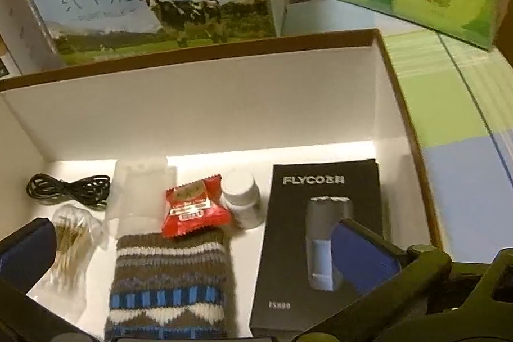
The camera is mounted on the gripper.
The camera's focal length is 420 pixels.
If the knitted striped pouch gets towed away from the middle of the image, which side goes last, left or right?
right
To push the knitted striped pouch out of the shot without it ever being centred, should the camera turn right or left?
right
